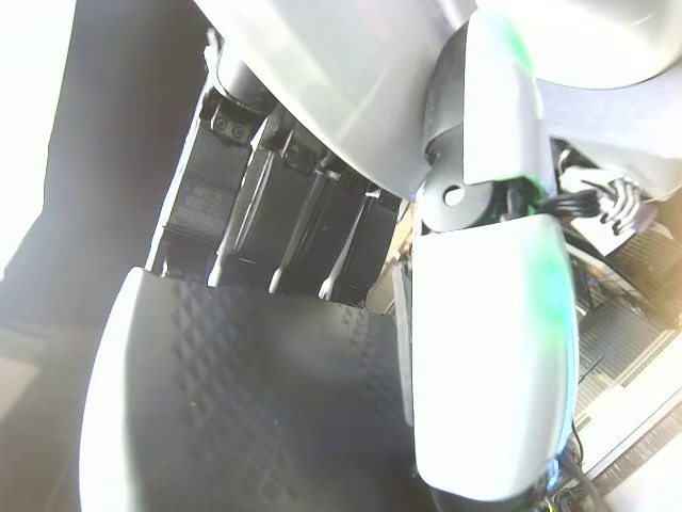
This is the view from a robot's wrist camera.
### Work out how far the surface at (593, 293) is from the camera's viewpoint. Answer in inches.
Roughly 63 inches.

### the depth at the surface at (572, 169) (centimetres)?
Roughly 94 centimetres.

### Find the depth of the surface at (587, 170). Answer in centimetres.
Roughly 90 centimetres.

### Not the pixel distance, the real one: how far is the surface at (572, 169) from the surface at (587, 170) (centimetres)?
Roughly 5 centimetres.

